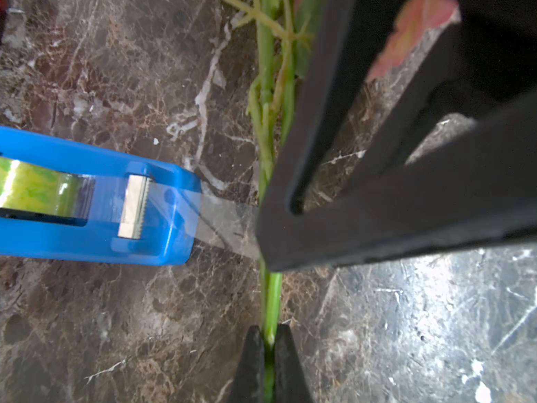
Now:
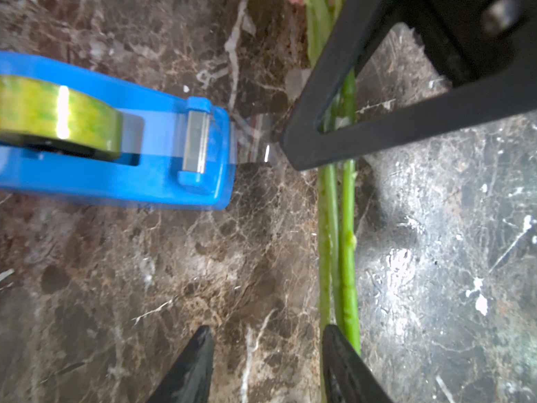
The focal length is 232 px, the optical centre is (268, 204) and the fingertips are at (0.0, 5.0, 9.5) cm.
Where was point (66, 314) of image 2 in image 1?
[23, 367]
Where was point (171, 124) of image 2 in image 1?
[117, 186]
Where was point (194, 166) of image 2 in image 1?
[129, 231]
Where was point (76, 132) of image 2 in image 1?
[11, 199]
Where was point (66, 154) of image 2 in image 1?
[13, 218]
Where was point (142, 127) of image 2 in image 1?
[92, 188]
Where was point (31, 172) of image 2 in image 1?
out of view
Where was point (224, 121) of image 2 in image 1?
[177, 178]
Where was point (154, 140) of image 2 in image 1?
[101, 201]
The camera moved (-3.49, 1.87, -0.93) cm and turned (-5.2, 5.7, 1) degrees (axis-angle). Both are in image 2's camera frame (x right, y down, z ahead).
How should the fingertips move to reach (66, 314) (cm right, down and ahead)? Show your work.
Match in image 1: (23, 367)
Lens distortion: small
With the camera's turn undone = (23, 367) rotated by (5.2, -5.7, -1) degrees = (-10, 358)
Parallax in x = -10 − 66 = -76 px
Pixels from centre = -10 − 268 = -278 px
Depth = (focal length × move right − pixels from centre × move ahead) / parallax = (232 × (-3.49) − (-278) × (-0.93)) / (-76) = (-809.68 − 258.54) / (-76) = -1068.22 / (-76) = 14.1 cm
Right of the camera ≈ -12.4 cm
Down from the camera ≈ 6.3 cm
Offset = (right, down, depth) − fingertips = (-12.4, 6.3, 14.1) − (0.0, 5.0, 9.5) = (-12.4, 1.3, 4.6) cm
Between the fingers? no
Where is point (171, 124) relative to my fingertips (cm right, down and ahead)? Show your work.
Match in image 1: (117, 186)
Lens distortion: small
With the camera's turn undone = (117, 186) rotated by (5.2, -5.7, -1) degrees = (79, 166)
Parallax in x = 79 − 171 = -92 px
Pixels from centre = 79 − 268 = -189 px
Depth = (focal length × move right − pixels from centre × move ahead) / parallax = (232 × (-3.49) − (-189) × (-0.93)) / (-92) = (-809.68 − 175.77) / (-92) = -985.45 / (-92) = 10.7 cm
Right of the camera ≈ -4.5 cm
Down from the camera ≈ -3.5 cm
Offset = (right, down, depth) − fingertips = (-4.5, -3.5, 10.7) − (0.0, 5.0, 9.5) = (-4.5, -8.5, 1.2) cm
Between the fingers? no
